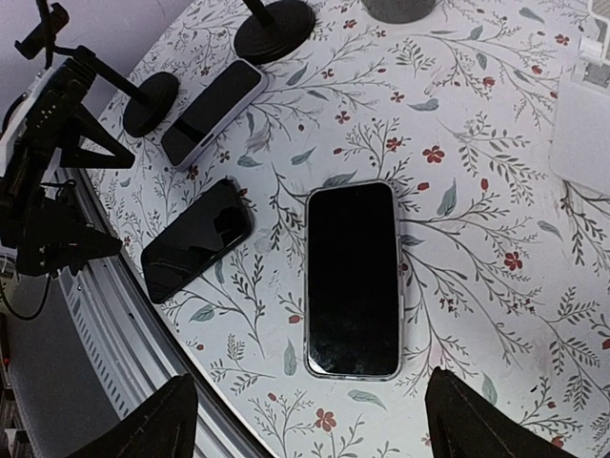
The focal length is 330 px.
Q1. Looking across the image horizontally, which side of the dark stand seen at <278, 28> are the gripper fingers on?
(A) right (B) left
A1. (A)

Q2. From the dark phone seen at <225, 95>, is the gripper toward the left or right edge of the image?
(A) right (B) left
A2. (A)

